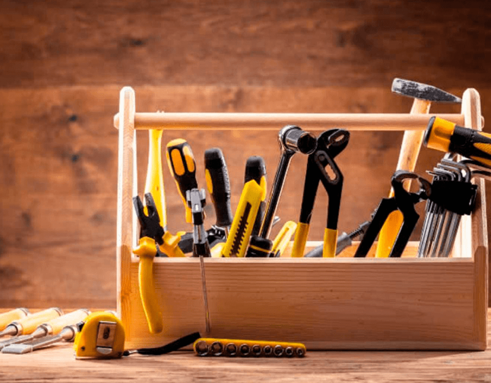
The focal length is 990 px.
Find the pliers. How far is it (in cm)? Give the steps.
Location: (147, 259)
Opposite edges: (146, 194), (152, 333)
Apparent span = sqrt((152 - 146)^2 + (333 - 194)^2) = 139 px
Physical span ≈ 15.4 cm
Depth = focal length * physical span / apparent span = 990 * 15.4 / 139 = 109.7 cm
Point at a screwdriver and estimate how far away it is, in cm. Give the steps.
Location: (218, 187)
Opposite edges: (212, 147), (225, 239)
Apparent span = sqrt((225 - 212)^2 + (239 - 147)^2) = 93 px
Physical span ≈ 11.2 cm
Depth = focal length * physical span / apparent span = 990 * 11.2 / 93 = 119.2 cm
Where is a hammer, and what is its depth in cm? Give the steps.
Location: (409, 149)
Opposite edges: (384, 256), (425, 84)
Apparent span = sqrt((425 - 384)^2 + (256 - 84)^2) = 177 px
Physical span ≈ 22.5 cm
Depth = focal length * physical span / apparent span = 990 * 22.5 / 177 = 125.8 cm
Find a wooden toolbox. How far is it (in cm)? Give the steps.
Location: (306, 282)
Opposite edges: (117, 234), (485, 293)
Apparent span = sqrt((485 - 117)^2 + (293 - 234)^2) = 373 px
Physical span ≈ 41.8 cm
Depth = focal length * physical span / apparent span = 990 * 41.8 / 373 = 110.9 cm
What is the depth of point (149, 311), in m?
1.087
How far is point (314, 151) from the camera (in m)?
1.124
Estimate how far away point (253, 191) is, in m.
1.114
